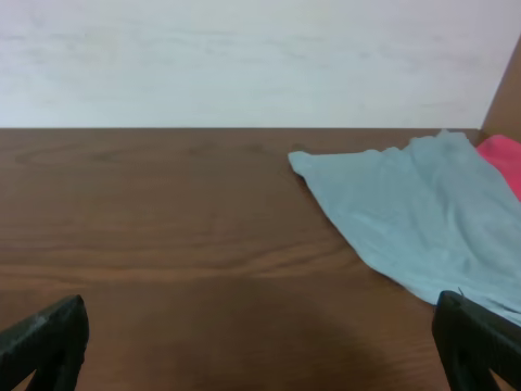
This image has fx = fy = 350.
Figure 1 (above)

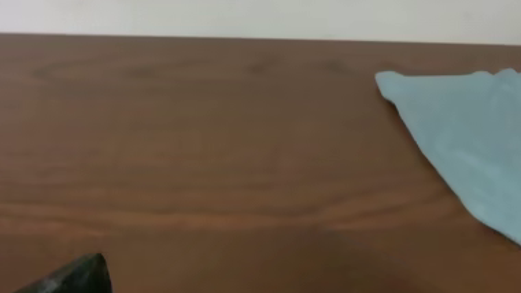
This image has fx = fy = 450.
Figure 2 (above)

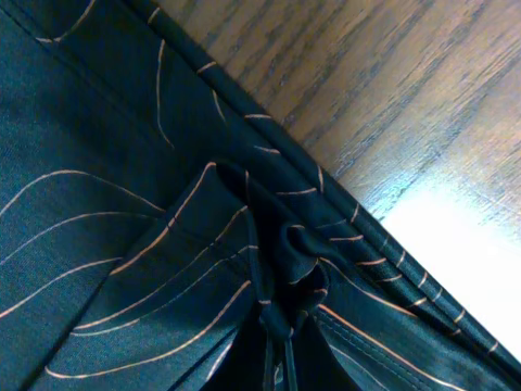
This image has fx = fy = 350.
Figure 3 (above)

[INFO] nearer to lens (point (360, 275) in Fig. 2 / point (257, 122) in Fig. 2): point (360, 275) in Fig. 2
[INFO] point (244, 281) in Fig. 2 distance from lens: 11.5 in
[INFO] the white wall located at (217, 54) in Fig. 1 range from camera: 20.7 in
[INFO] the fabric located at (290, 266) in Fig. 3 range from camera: 3.5 in
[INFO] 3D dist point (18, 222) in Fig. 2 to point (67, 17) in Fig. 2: 13.3 in
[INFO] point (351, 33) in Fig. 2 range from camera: 22.6 in
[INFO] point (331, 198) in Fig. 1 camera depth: 16.7 in
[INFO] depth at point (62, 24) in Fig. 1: 19.1 in
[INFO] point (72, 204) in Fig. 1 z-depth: 15.7 in
